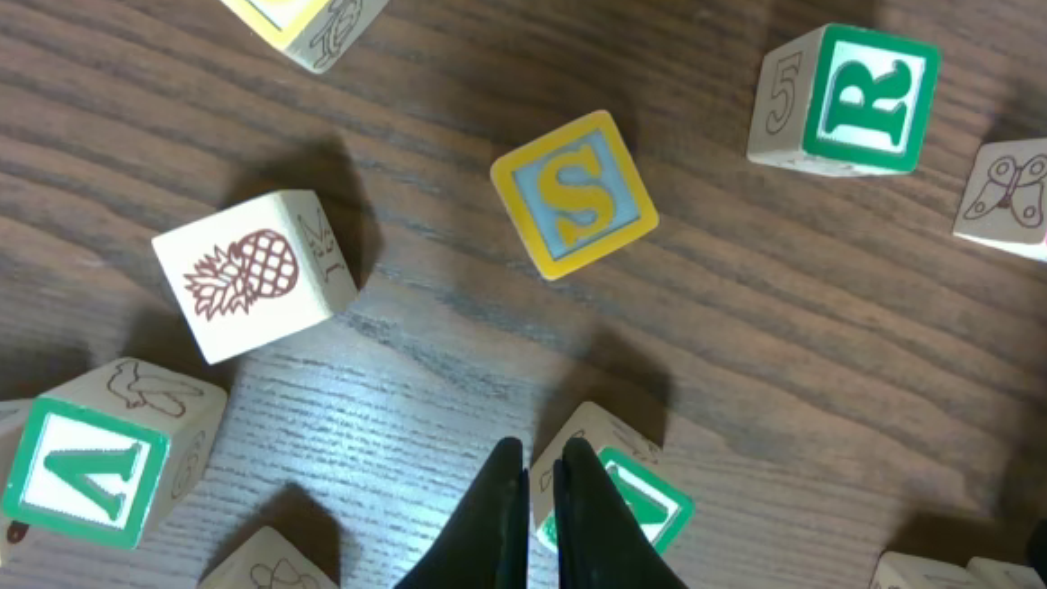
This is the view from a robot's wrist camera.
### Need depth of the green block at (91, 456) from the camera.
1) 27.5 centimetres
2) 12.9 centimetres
2) 12.9 centimetres

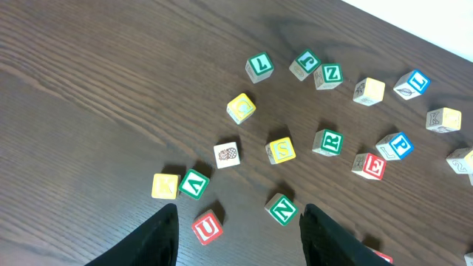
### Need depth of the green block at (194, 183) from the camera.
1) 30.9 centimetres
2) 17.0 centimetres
1) 30.9 centimetres

